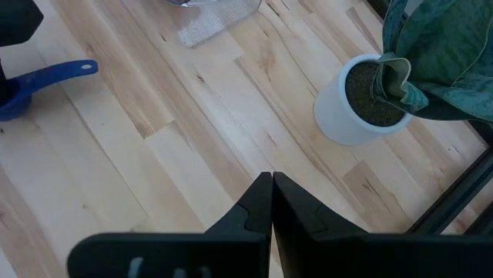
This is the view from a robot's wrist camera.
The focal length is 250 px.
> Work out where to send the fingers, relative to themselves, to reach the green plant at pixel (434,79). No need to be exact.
Right by 14 centimetres, up by 3 centimetres and forward by 11 centimetres.
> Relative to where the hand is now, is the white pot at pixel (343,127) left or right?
Right.
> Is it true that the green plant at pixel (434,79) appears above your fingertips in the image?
Yes.
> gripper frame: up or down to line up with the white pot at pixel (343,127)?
Down.
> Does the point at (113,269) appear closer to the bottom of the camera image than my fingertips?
Yes.
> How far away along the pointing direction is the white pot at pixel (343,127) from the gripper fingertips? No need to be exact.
19 centimetres.
